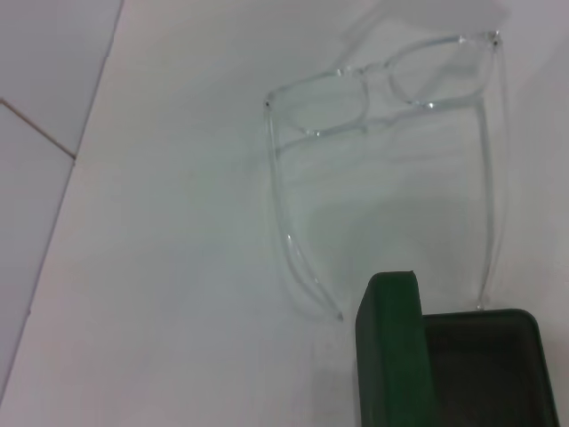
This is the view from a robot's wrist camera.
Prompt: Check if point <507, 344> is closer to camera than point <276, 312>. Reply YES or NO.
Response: YES.

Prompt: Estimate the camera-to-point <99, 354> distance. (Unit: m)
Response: Approx. 0.375 m.

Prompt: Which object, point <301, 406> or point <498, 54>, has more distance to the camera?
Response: Point <498, 54>.

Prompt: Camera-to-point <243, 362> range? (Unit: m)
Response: Approx. 0.329 m.

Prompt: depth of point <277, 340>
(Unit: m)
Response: Approx. 0.327 m.

